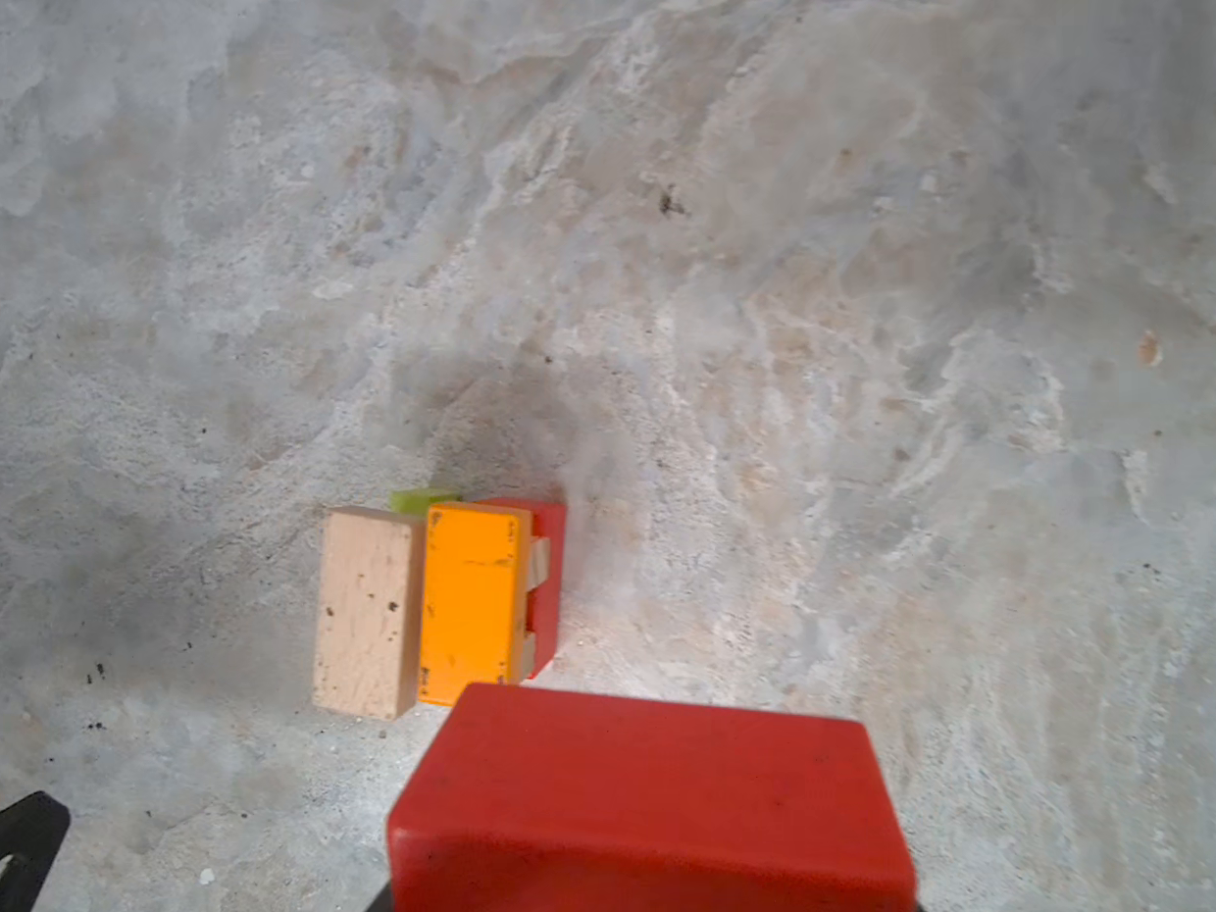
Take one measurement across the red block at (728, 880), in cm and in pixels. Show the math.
Physical size ≈ 5.9 cm
Edges: (388, 835), (915, 905)
Size in pixels = √((915 − 388)² + (905 − 835)²) = 532 px
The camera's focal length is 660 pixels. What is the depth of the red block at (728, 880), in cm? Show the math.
Distance = focal length × physical size / size in pixels = 660 × 5.9 / 532 = 7.3 cm
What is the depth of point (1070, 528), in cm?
23.9
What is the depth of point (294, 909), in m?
0.31
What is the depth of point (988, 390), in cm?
23.8
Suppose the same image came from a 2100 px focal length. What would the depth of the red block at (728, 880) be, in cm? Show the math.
Distance = focal length × physical size / size in pixels = 2100 × 5.9 / 532 = 23.3 cm
